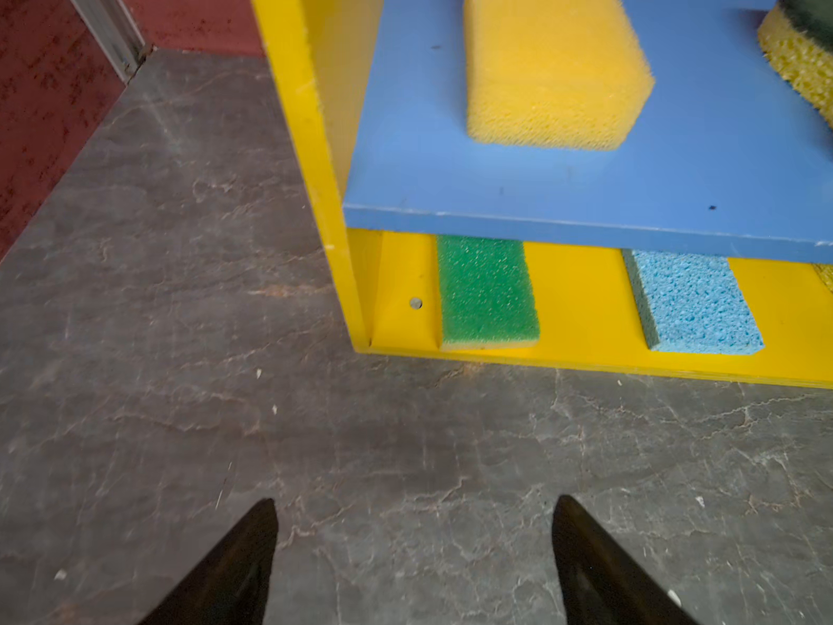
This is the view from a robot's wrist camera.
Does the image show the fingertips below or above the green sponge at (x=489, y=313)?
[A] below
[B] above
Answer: [A] below
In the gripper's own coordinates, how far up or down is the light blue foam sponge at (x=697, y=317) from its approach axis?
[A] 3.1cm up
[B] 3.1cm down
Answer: [B] 3.1cm down
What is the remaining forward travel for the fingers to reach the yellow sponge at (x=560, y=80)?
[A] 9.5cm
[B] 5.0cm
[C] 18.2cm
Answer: [A] 9.5cm
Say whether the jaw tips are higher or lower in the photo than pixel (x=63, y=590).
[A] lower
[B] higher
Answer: [B] higher
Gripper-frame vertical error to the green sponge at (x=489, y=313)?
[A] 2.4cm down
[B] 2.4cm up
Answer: [A] 2.4cm down
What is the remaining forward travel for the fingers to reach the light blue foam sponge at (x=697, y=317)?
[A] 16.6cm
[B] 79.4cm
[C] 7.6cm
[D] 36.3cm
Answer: [A] 16.6cm
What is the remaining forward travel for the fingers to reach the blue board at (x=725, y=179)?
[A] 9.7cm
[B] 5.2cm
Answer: [A] 9.7cm
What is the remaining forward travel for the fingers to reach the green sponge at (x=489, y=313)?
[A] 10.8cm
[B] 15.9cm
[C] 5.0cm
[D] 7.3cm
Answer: [B] 15.9cm
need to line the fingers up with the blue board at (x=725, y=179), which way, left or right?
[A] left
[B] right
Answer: [B] right
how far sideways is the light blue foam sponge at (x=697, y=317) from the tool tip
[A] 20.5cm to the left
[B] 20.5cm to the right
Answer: [B] 20.5cm to the right
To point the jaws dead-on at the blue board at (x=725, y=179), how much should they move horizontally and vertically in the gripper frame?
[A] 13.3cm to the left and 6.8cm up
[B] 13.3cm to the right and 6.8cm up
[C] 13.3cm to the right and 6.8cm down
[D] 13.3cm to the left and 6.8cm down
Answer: [B] 13.3cm to the right and 6.8cm up
